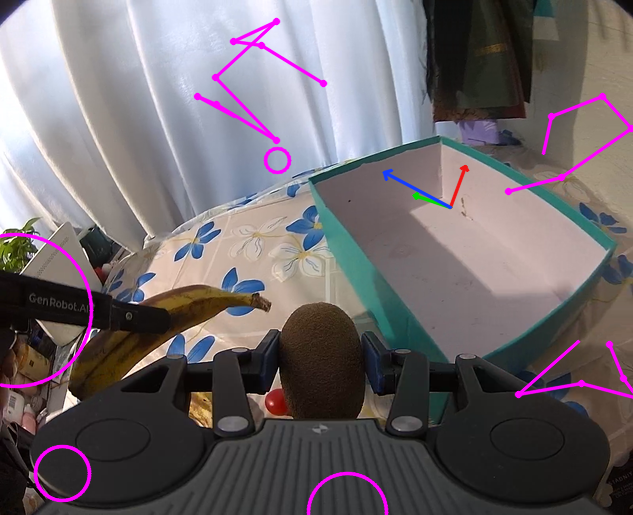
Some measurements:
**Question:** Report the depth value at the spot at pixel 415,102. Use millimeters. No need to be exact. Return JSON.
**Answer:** {"answer_mm": 554}

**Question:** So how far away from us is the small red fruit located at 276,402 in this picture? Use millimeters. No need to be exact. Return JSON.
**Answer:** {"answer_mm": 253}

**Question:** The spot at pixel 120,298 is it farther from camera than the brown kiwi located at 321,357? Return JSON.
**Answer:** {"answer": true}

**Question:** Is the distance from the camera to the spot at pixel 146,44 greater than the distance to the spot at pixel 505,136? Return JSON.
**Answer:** {"answer": false}

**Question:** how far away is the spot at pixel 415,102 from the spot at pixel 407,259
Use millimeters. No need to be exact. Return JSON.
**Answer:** {"answer_mm": 411}

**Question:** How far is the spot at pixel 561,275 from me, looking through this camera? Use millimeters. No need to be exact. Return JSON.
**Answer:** {"answer_mm": 243}

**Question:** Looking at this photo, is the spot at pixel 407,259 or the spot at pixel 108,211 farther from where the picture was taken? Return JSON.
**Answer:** {"answer": "spot at pixel 108,211"}

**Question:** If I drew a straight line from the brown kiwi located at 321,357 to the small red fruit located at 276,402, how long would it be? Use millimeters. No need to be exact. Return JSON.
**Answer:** {"answer_mm": 171}

